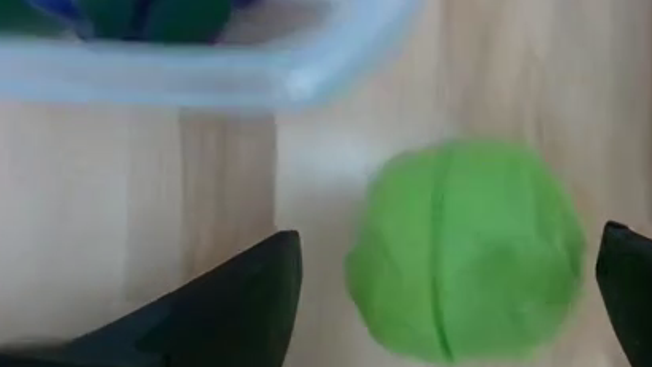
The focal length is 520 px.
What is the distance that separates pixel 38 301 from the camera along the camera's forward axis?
164 mm

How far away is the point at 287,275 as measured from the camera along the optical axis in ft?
0.325

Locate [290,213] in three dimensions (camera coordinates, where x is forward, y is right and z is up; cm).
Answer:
(14.4, -0.9, -0.8)

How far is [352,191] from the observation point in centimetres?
13.9

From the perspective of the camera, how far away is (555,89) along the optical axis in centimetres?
12.4

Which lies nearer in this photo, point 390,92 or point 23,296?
point 390,92

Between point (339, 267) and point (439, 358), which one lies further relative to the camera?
point (339, 267)

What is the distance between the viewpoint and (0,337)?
0.168 metres

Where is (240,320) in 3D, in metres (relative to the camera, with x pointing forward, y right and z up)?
(0.080, -0.012, -0.020)

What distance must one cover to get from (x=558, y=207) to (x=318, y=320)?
73 millimetres

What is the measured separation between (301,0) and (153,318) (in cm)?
9.6

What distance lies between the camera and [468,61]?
129 mm

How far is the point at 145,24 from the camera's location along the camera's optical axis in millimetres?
100

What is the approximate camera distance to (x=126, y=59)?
76mm

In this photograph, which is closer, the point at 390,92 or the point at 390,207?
the point at 390,207

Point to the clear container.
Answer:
(363, 29)

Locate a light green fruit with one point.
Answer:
[468, 248]

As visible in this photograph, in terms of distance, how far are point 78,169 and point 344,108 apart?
0.080 m

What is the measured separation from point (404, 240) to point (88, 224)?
102mm
